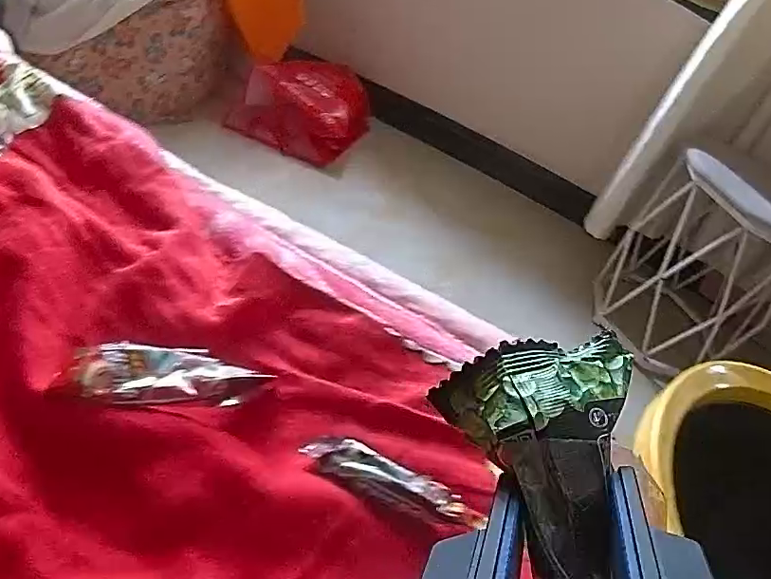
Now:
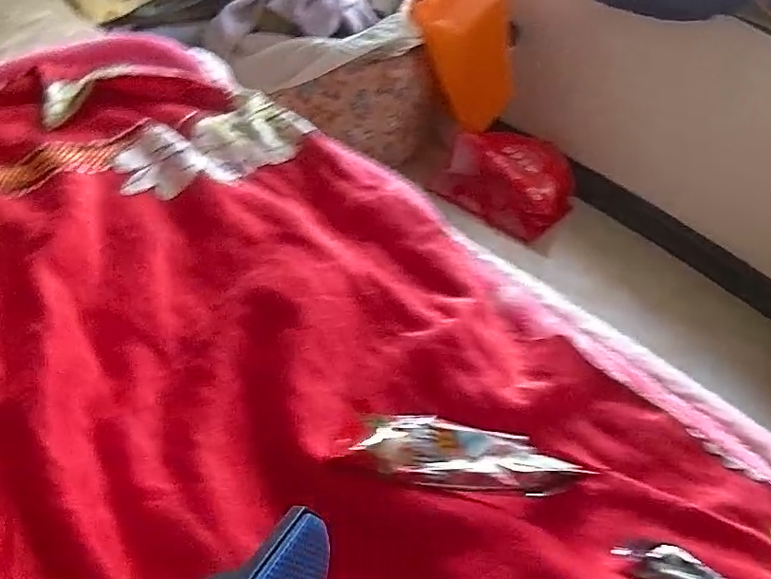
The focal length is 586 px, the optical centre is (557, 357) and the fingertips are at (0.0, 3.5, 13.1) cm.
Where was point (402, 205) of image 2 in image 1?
[131, 151]
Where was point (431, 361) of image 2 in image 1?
[135, 292]
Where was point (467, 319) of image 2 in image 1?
[169, 249]
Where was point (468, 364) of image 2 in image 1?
[169, 290]
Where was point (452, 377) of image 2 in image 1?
[153, 304]
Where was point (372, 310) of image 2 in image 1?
[91, 254]
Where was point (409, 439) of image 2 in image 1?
[105, 363]
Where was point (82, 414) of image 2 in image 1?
out of view
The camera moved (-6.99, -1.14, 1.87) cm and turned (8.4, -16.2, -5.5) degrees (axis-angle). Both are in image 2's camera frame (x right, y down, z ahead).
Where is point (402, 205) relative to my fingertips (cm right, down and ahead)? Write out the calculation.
In image 1: (131, 151)
Lens distortion: too large to triangulate
Depth ≈ 31.7 cm
Right of the camera ≈ -8.8 cm
Down from the camera ≈ -8.6 cm
Offset = (right, down, depth) − fingertips = (-8.8, -8.6, 31.7) − (0.0, 3.5, 13.1) = (-8.8, -12.1, 18.6) cm
Would closing now pinch that exact spot? no
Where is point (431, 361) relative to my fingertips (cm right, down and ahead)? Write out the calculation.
In image 1: (135, 292)
Lens distortion: too large to triangulate
Depth ≈ 24.4 cm
Right of the camera = (x − centre x) × depth ÷ focal length = (431 − 557) × 24.4 ÷ 586 = -5.2 cm
Down from the camera = (y − centre y) × depth ÷ focal length = (361 − 357) × 24.4 ÷ 586 = 0.2 cm
Offset = (right, down, depth) − fingertips = (-5.2, 0.2, 24.4) − (0.0, 3.5, 13.1) = (-5.2, -3.3, 11.3) cm
Would closing now pinch that exact spot? no
